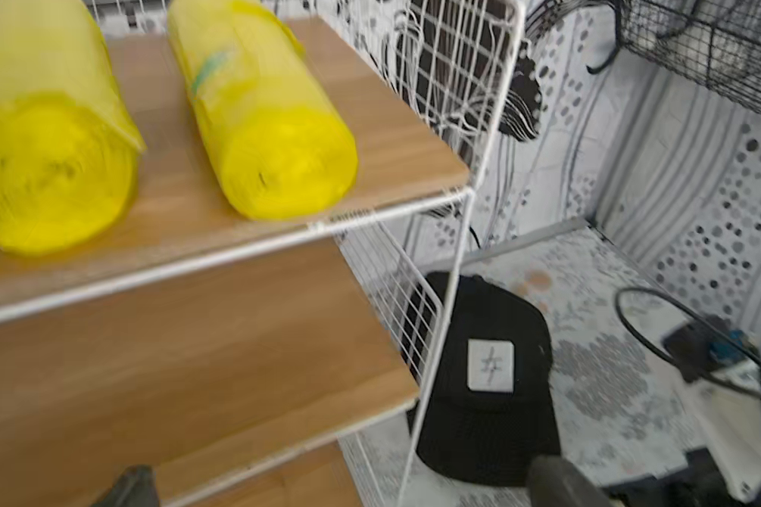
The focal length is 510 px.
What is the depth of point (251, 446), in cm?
29.1
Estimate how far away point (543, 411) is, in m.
0.571
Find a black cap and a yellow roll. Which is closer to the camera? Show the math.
Black cap: at (489, 428), depth ≈ 54.3 cm
Yellow roll: at (277, 138), depth ≈ 17.1 cm
Depths: 17.1 < 54.3
Closer to the camera: yellow roll
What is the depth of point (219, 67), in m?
0.188
